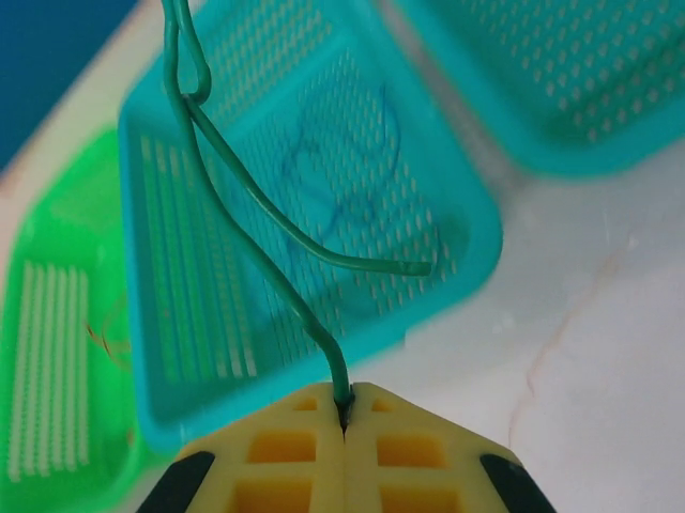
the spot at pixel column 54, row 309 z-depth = 51.2 cm
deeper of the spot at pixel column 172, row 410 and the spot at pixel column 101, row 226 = the spot at pixel column 101, row 226
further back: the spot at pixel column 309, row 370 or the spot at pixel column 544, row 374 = the spot at pixel column 544, row 374
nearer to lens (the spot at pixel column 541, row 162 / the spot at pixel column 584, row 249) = the spot at pixel column 541, row 162
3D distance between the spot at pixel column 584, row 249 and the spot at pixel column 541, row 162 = 10.4 cm
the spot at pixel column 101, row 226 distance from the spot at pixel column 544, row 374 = 54.3 cm
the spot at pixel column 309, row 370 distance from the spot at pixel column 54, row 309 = 45.5 cm
